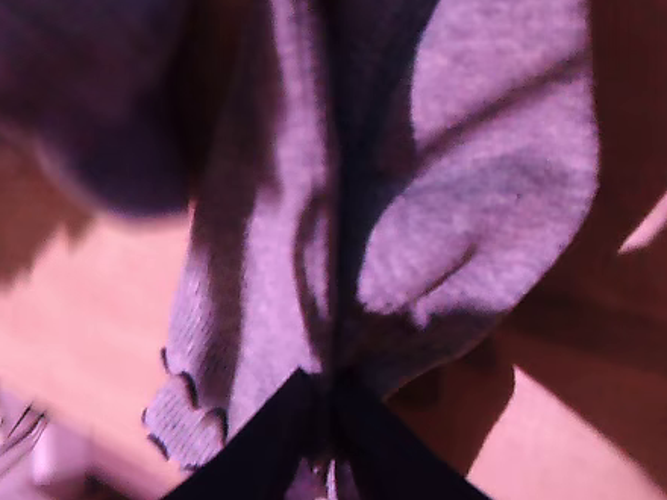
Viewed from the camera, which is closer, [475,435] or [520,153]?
[520,153]

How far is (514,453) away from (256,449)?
0.278 ft

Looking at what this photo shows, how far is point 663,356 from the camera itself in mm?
139

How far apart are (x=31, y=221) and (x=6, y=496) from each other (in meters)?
1.333

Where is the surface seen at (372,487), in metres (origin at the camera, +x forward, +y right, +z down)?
(0.088, 0.005, 0.030)

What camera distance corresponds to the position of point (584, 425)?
15.0 centimetres

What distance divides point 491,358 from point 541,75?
6.6cm

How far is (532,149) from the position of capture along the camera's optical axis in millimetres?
127

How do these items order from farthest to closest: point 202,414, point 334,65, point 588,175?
1. point 202,414
2. point 334,65
3. point 588,175

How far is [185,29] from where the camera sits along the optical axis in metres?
0.195

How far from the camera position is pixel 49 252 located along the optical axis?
0.251 meters

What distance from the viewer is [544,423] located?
15.5 centimetres

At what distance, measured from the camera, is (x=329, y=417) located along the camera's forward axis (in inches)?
4.54

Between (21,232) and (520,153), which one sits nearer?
(520,153)

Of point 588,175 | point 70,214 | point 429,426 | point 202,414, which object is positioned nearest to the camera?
point 588,175

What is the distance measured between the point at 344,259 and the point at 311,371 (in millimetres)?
26

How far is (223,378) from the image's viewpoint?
185mm

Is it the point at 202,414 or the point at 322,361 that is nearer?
the point at 322,361

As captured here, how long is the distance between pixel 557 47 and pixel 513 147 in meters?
0.019

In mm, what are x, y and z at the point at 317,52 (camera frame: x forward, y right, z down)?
(143, -3, -41)

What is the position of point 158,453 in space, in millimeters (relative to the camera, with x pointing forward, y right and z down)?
(233, -60, 69)

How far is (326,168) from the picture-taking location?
142 mm

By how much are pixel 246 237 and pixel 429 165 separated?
5.3cm
